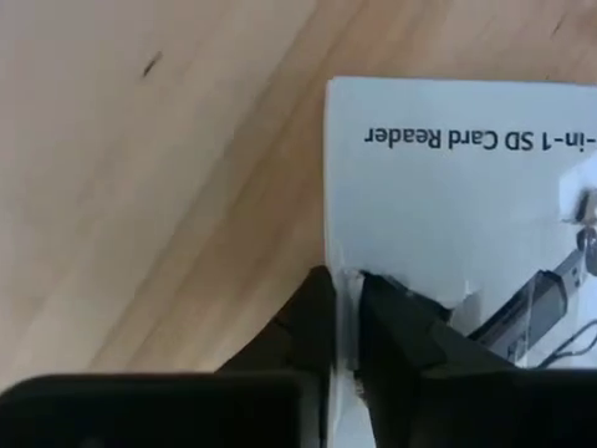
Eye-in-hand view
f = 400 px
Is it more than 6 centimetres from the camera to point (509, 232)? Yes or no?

yes

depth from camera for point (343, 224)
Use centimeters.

about 10 centimetres

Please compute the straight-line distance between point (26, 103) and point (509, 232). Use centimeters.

about 12 centimetres

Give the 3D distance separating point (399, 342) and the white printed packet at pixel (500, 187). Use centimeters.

about 5 centimetres

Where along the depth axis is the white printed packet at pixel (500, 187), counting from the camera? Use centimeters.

about 10 centimetres

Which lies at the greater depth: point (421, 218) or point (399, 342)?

point (421, 218)

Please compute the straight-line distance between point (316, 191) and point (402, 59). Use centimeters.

about 4 centimetres

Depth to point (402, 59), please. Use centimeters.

about 10 centimetres

